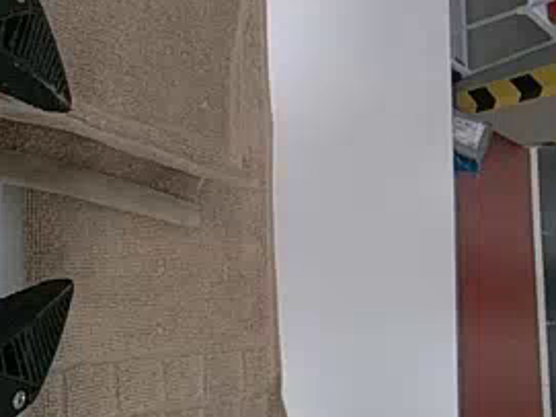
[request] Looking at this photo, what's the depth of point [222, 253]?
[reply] 29.3 cm
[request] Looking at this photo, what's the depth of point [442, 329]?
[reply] 47.0 cm
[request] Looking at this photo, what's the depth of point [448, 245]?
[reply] 49.2 cm
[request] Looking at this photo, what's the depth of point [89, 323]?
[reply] 22.9 cm
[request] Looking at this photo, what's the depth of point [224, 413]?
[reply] 28.5 cm
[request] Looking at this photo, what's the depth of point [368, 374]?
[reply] 39.1 cm
